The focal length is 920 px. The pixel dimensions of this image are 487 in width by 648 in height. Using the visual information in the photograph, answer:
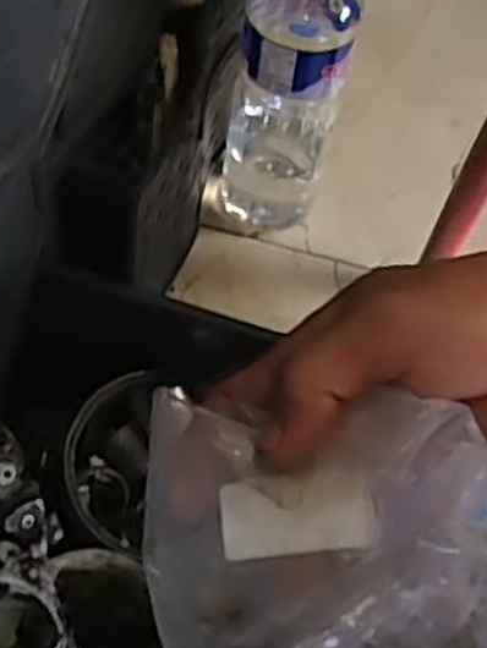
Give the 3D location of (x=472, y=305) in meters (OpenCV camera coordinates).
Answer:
(0.077, -0.008, 0.319)

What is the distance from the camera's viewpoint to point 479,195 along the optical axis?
0.593 m

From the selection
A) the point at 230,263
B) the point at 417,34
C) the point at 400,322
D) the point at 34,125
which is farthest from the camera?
the point at 417,34

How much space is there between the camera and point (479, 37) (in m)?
0.875

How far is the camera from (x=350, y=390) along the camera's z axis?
1.032 ft

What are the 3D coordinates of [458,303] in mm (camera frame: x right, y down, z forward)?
(72, -8, 318)

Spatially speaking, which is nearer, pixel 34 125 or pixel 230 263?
pixel 34 125

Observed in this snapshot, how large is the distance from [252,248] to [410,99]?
0.749ft

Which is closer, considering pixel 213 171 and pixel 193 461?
pixel 193 461

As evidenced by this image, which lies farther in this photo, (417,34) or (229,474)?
(417,34)

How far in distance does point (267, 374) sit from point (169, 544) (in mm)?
72

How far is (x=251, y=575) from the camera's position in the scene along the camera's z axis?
30.5cm

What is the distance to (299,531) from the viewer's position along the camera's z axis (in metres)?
0.314

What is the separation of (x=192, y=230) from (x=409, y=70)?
0.287 m

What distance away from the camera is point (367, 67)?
2.775 feet

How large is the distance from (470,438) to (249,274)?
41.9 cm

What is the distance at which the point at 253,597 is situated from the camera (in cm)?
29.8

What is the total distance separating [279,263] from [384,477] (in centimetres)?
41.8

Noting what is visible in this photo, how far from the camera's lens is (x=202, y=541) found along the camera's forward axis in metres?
0.314

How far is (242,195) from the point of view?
722 millimetres

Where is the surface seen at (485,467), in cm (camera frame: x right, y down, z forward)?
(7.1, 4.0, 29.1)

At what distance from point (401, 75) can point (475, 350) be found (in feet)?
1.908

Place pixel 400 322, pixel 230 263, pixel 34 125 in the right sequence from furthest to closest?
pixel 230 263, pixel 400 322, pixel 34 125
